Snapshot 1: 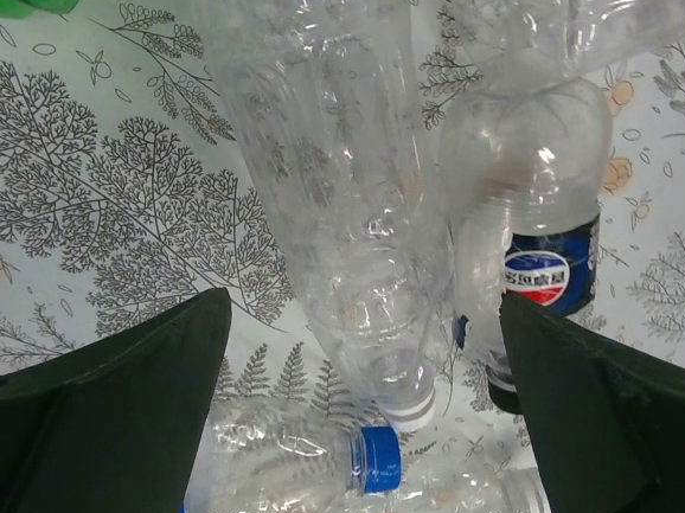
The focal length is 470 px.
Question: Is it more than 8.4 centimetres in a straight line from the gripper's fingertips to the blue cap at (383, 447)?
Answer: yes

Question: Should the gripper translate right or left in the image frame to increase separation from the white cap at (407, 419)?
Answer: left

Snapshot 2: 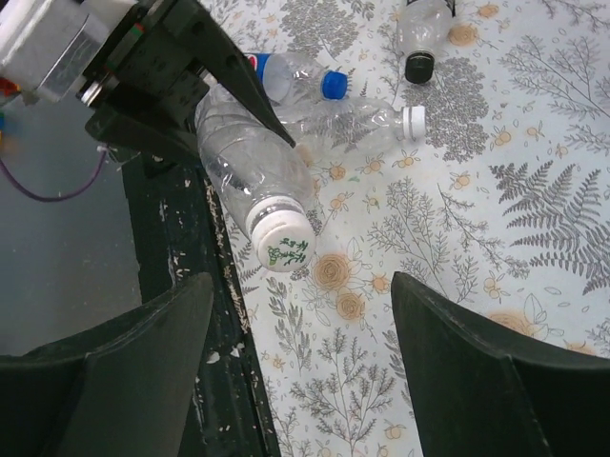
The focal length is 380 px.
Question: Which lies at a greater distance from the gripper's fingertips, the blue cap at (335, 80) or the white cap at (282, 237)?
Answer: the blue cap

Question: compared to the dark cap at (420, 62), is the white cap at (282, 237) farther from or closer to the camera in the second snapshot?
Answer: closer

